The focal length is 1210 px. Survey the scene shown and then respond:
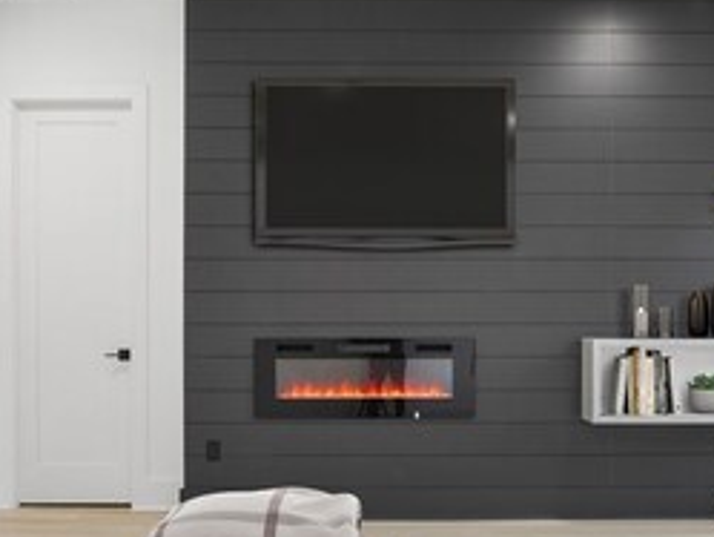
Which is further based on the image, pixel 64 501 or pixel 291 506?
pixel 64 501

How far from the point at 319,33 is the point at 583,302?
1975 millimetres

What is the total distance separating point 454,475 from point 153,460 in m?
1.63

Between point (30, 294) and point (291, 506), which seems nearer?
point (291, 506)

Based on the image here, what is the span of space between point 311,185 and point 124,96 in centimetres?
117

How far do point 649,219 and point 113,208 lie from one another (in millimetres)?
2886

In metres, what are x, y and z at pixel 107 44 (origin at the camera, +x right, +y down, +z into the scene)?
(-1.35, -1.21, 6.70)

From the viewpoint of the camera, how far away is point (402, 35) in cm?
641

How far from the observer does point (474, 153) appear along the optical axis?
20.8 ft

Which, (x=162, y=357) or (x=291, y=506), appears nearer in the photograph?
(x=291, y=506)

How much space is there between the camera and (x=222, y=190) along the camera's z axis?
639 cm

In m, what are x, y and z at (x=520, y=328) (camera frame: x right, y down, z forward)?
(0.86, 0.32, 6.32)

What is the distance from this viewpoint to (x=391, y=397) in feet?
20.7

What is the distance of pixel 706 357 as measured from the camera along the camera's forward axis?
626 centimetres

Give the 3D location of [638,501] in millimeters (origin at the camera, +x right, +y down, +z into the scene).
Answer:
(1462, 1209, 6234)

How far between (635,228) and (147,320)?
2.65 m

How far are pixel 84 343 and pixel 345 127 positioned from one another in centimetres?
185

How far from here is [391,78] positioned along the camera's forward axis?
639cm

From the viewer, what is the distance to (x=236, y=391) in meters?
6.34

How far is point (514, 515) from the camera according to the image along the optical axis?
625 centimetres

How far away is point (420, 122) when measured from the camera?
6.36 metres
